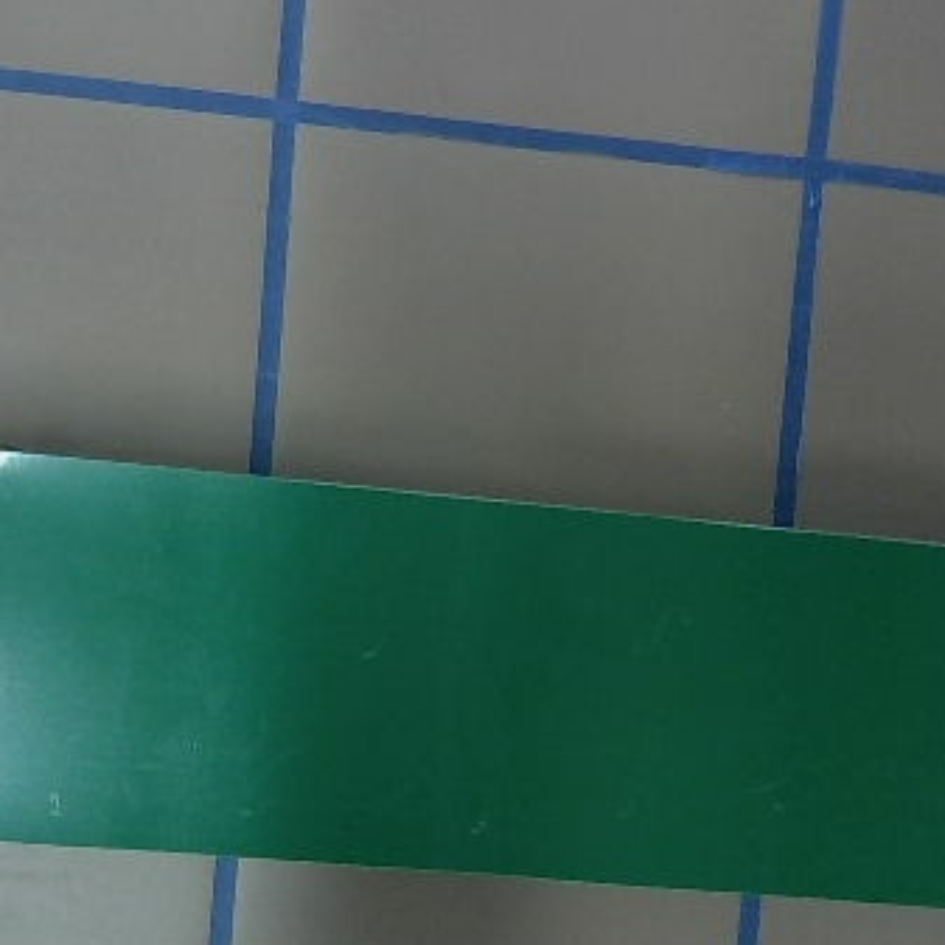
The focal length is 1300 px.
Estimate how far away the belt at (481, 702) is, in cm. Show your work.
Real size ~ 14.5 cm
Edges: (470, 869), (495, 503)
Size in the image = sqrt((495 - 470)**2 + (869 - 503)**2) = 367 px
Distance from the camera = focal length * real size / size in the image = 1300 * 14.5 / 367 = 51.4 cm
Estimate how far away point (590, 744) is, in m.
0.52
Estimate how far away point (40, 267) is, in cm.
56.7
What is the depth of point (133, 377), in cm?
57.1
